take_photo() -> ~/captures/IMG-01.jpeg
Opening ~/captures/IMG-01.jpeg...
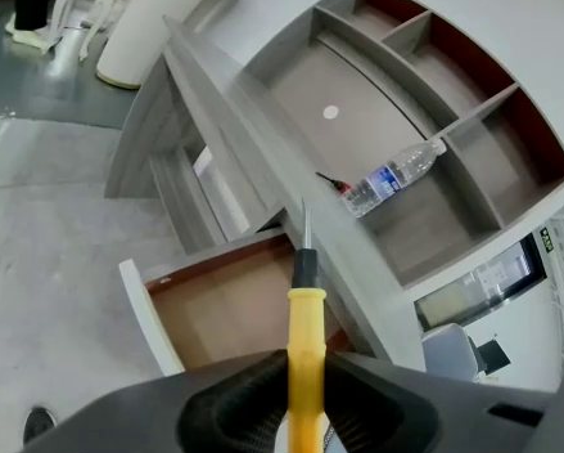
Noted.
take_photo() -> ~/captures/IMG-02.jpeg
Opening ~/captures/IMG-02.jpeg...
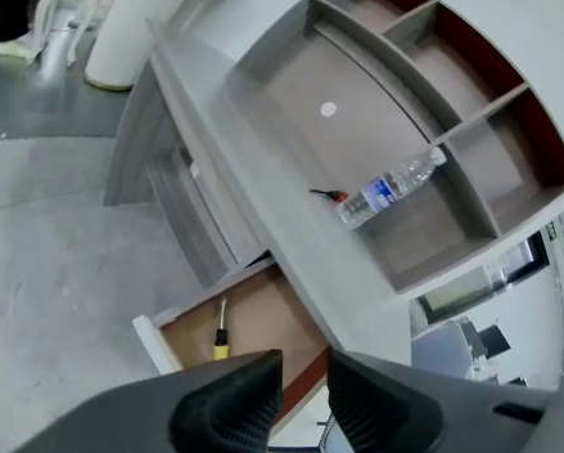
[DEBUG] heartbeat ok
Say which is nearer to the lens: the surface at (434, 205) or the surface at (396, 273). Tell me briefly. That's the surface at (434, 205).
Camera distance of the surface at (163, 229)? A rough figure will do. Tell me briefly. The surface at (163, 229) sits about 86 cm away.
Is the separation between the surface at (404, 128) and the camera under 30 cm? no
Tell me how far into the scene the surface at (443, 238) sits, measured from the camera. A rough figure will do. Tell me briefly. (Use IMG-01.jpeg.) Approximately 42 cm.
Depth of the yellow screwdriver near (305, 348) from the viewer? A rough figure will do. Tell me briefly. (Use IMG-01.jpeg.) 9 cm from the camera.
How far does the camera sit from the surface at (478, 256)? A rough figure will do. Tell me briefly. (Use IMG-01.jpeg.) It's roughly 36 cm from the lens.
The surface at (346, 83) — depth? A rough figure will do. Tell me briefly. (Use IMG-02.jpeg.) The depth is 51 cm.
